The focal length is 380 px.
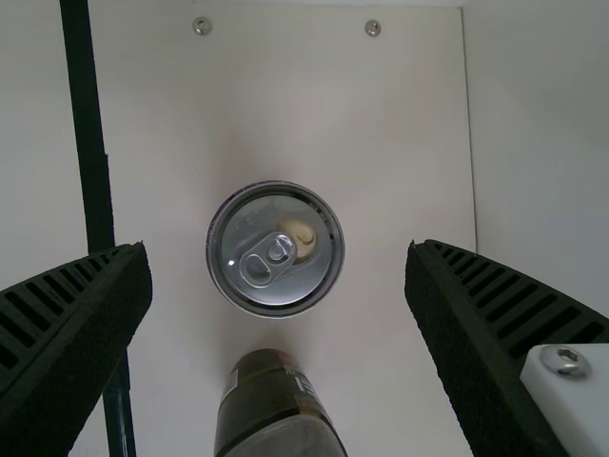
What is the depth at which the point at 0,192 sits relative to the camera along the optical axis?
0.262 metres

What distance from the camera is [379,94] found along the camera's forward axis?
31.4cm

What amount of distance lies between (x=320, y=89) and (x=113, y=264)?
0.248 metres

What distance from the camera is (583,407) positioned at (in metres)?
0.054

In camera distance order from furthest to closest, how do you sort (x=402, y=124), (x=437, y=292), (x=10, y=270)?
1. (x=402, y=124)
2. (x=10, y=270)
3. (x=437, y=292)

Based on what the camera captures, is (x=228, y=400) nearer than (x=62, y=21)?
Yes

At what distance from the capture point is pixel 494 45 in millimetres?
294

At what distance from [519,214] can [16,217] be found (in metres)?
0.372

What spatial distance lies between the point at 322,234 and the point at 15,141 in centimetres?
24.8

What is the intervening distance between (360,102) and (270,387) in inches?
8.99

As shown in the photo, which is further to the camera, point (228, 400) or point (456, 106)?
point (456, 106)

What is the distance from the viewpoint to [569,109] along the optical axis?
237 mm

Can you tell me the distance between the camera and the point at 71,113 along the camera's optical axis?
0.269m

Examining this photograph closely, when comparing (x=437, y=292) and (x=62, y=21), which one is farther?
(x=62, y=21)

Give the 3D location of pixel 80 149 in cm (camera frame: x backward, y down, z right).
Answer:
(-27.1, -5.8, -16.4)

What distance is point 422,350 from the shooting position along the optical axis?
1.075ft

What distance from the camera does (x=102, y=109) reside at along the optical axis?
27.3 centimetres

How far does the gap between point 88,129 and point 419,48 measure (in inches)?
10.84

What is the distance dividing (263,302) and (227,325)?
15.7cm

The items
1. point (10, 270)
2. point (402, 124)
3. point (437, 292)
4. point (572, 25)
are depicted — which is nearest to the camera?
point (437, 292)

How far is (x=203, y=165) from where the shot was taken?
0.288 metres

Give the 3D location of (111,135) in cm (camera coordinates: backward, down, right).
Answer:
(-27.5, -6.8, -14.3)

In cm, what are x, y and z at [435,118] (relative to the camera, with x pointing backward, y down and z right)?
(-32.5, -9.5, 11.4)
